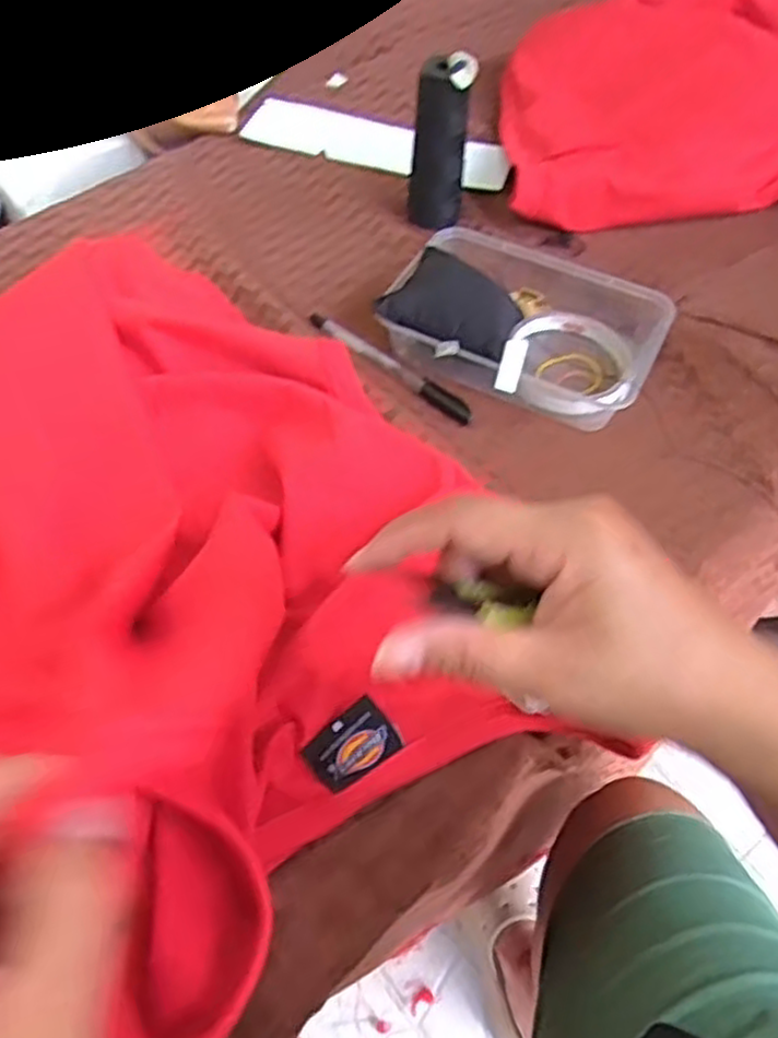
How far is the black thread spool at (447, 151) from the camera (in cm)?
56.4
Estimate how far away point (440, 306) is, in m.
0.495
